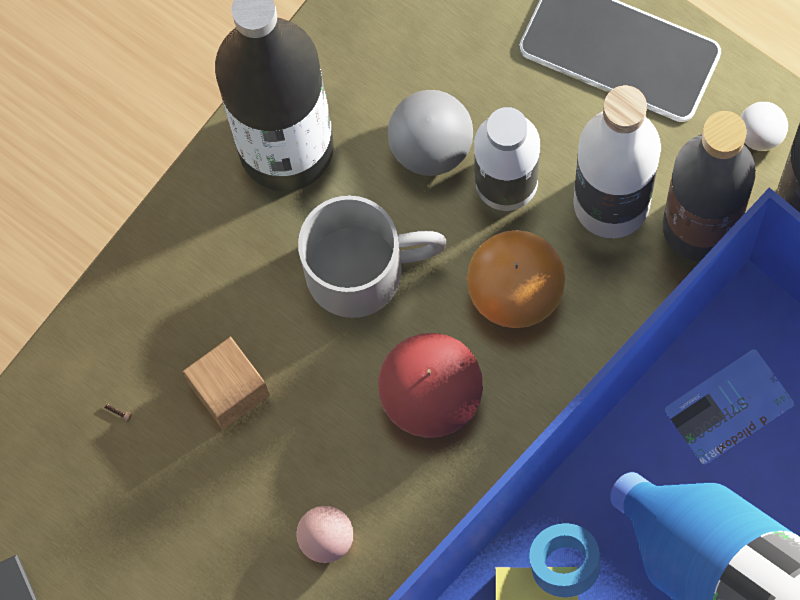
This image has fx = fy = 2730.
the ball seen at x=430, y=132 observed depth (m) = 2.09
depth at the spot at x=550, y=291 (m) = 2.06
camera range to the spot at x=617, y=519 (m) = 2.07
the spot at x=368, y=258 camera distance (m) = 2.13
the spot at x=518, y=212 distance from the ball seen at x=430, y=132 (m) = 0.10
